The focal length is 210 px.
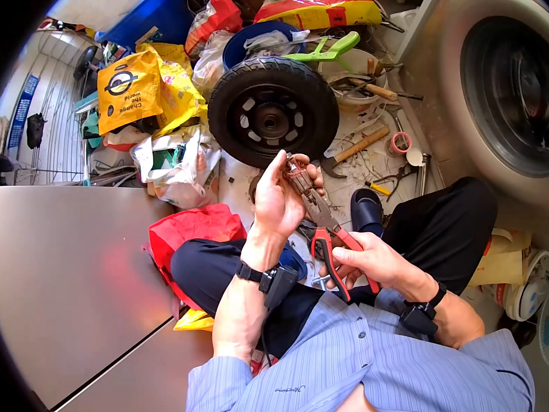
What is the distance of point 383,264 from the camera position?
26.3 centimetres

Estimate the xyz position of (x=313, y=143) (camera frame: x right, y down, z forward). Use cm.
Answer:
(11.8, -19.7, 63.3)

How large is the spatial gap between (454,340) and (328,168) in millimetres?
647

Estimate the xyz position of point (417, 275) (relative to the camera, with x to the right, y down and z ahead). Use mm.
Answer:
(218, 108, 258)

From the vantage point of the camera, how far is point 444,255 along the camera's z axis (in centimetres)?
28.4

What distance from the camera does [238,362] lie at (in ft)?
0.838

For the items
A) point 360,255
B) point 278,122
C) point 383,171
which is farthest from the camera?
point 383,171

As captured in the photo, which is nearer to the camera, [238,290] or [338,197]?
[238,290]

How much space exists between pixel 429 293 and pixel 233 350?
1.107ft

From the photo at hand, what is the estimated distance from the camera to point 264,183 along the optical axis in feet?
1.008

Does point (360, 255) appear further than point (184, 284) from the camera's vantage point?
No

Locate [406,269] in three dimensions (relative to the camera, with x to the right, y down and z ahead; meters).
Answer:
(0.195, 0.095, 0.261)

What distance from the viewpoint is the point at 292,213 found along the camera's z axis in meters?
0.333

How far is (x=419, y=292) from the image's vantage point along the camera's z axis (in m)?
0.256

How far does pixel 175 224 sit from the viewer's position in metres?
0.545

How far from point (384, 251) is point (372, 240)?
0.028 m

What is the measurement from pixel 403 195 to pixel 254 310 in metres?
0.665

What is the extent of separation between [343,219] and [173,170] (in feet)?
2.016

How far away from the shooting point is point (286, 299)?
40.9 cm

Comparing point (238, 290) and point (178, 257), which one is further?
point (178, 257)

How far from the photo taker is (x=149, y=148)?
658mm

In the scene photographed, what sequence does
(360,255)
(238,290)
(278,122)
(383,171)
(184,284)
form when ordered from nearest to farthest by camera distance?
1. (360,255)
2. (238,290)
3. (184,284)
4. (278,122)
5. (383,171)

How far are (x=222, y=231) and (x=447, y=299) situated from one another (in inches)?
25.96
